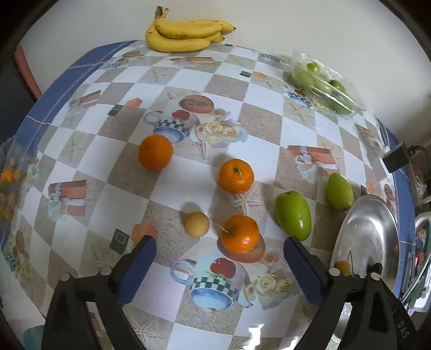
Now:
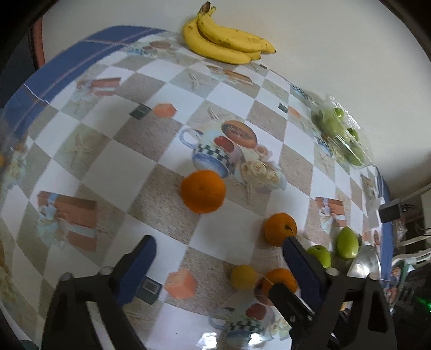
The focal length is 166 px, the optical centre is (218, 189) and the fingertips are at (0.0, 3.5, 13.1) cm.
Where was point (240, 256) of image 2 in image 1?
[197, 205]
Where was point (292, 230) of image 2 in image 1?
[240, 172]
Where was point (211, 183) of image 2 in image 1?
[154, 143]
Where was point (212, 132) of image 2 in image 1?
[170, 108]
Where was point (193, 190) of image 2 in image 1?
[142, 152]
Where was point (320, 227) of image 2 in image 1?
[299, 176]
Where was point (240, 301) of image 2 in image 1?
[202, 253]
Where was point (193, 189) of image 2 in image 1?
[143, 151]
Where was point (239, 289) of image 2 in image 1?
[198, 240]
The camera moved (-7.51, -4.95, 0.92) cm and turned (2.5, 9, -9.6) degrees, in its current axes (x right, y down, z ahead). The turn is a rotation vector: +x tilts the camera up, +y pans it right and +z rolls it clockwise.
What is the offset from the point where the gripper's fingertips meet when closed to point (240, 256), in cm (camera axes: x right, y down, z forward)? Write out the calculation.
Same point in image 1: (197, 205)
Lens distortion: small
Without the rotation = (197, 205) rotated by (-2.5, -9, 9.6) degrees = (167, 207)
Disparity in x = 167 - 240 = -73 px
Pixels from centre = 167 - 218 = -51 px
Depth = (focal length * move right - pixels from centre * move ahead) / disparity = (166 * (-7.51) - (-51) * 0.92) / (-73) = (-1246.66 - (-46.92)) / (-73) = -1199.74 / (-73) = 16.4 cm
Right of the camera: about 2.3 cm
Down from the camera: about 7.0 cm
Offset = (right, down, depth) - fingertips = (2.3, 7.0, 16.4) - (0.0, 3.5, 13.1) = (2.3, 3.5, 3.3) cm
Between the fingers? no
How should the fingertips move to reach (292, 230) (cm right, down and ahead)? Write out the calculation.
Same point in image 1: (240, 172)
Lens distortion: too large to triangulate
Depth by eye: about 15.3 cm
Right of the camera: about 7.4 cm
Down from the camera: about 4.2 cm
Offset = (right, down, depth) - fingertips = (7.4, 4.2, 15.3) - (0.0, 3.5, 13.1) = (7.4, 0.7, 2.2) cm
Between the fingers? no
